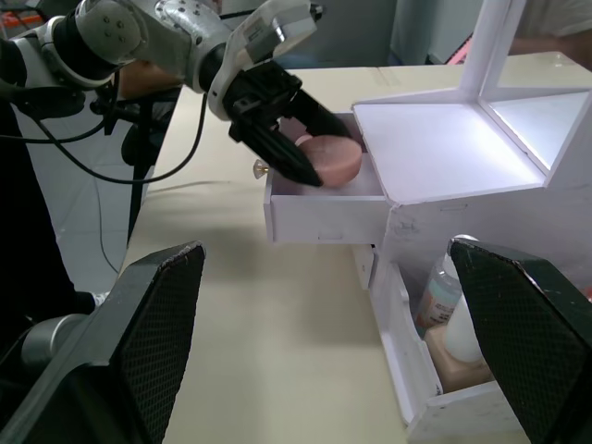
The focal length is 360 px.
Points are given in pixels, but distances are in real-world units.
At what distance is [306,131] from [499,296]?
0.29 metres

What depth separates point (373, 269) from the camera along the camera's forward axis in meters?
0.31

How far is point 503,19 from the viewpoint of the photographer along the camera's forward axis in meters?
0.32

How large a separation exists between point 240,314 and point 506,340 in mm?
263

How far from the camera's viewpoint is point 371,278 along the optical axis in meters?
0.32

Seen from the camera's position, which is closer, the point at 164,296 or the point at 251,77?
the point at 164,296

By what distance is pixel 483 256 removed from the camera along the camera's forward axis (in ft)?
0.28

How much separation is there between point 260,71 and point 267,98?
2.7 centimetres

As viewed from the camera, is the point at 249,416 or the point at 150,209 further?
the point at 150,209

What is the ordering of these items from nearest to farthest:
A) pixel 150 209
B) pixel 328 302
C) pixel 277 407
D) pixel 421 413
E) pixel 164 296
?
1. pixel 164 296
2. pixel 421 413
3. pixel 277 407
4. pixel 328 302
5. pixel 150 209

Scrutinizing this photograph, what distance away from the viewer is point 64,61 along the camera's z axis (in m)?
0.33

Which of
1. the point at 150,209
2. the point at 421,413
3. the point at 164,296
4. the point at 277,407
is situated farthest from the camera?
the point at 150,209

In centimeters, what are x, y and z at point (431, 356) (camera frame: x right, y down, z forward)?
(8.5, 8.4, 22.6)

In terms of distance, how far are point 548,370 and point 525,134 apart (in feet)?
0.94

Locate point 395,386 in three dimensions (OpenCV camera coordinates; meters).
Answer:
(0.072, 0.120, 0.264)

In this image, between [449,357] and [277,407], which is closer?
[449,357]

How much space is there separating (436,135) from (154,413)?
30.5cm

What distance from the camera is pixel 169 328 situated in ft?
0.24

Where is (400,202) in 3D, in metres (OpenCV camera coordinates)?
(0.072, -0.013, 0.252)

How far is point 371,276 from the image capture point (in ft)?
1.04

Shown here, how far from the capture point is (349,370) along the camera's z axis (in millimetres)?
275

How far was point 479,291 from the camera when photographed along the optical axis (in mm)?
88

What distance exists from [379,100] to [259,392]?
0.918 feet
